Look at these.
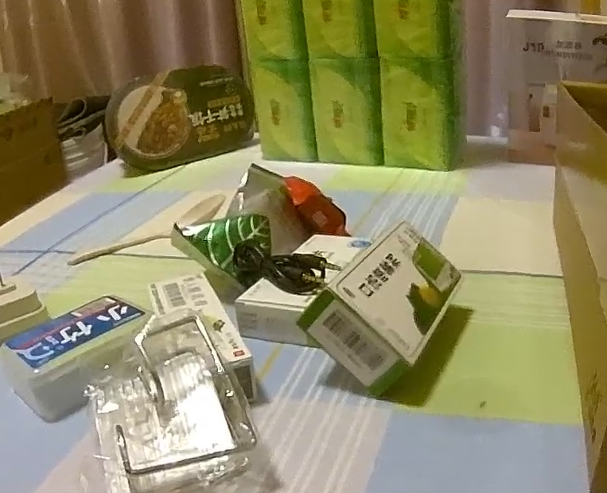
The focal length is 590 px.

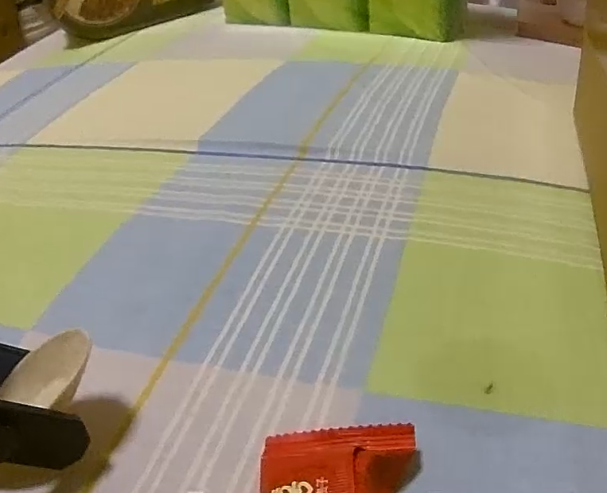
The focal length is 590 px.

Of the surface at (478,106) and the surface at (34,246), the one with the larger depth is the surface at (478,106).
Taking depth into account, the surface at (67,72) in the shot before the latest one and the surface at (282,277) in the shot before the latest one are 1823 mm apart.
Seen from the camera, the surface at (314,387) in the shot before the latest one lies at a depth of 295 mm.
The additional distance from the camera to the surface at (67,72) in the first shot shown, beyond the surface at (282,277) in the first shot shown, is 1519 mm.
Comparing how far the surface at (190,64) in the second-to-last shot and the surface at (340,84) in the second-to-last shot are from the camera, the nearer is the surface at (340,84) in the second-to-last shot.
